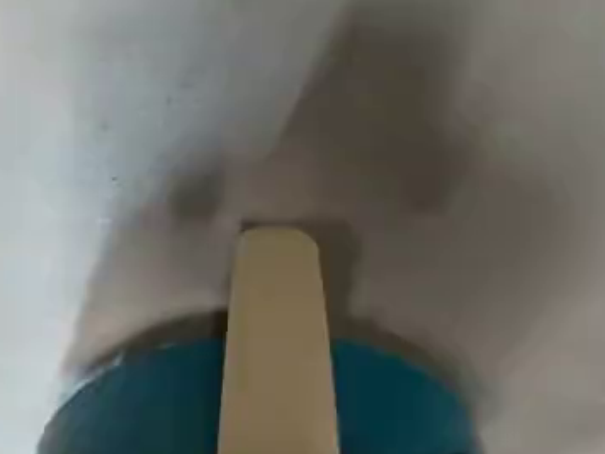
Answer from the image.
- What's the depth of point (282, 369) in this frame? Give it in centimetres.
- 19.7 centimetres.
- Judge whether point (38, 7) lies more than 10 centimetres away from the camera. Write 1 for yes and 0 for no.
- 1
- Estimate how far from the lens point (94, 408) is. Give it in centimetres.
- 26.2 centimetres.
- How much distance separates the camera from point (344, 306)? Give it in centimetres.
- 28.4 centimetres.
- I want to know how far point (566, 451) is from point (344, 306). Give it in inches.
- 6.8 inches.
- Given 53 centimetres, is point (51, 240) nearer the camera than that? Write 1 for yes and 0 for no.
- 1
